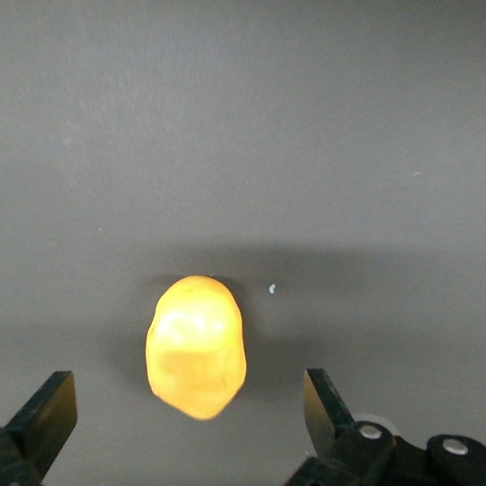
Query: How far to go forward till I'm level with the potato at (195, 344)?
(1) 0.065 m (2) 0.033 m
Result: (1) 0.065 m
